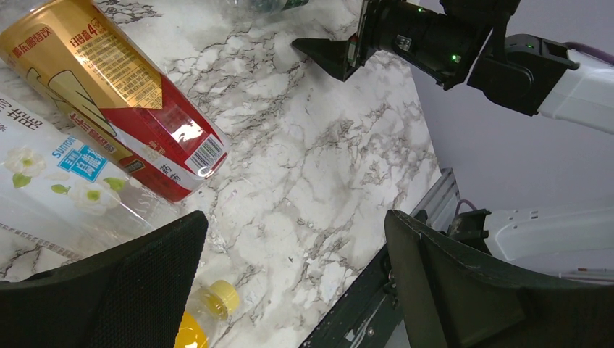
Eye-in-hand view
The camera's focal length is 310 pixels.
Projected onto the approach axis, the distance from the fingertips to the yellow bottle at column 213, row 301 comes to 0.7 cm.
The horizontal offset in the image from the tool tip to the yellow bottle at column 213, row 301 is 7.3 cm to the left.
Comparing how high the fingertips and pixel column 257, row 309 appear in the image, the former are higher.
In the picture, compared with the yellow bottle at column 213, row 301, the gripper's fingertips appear higher.
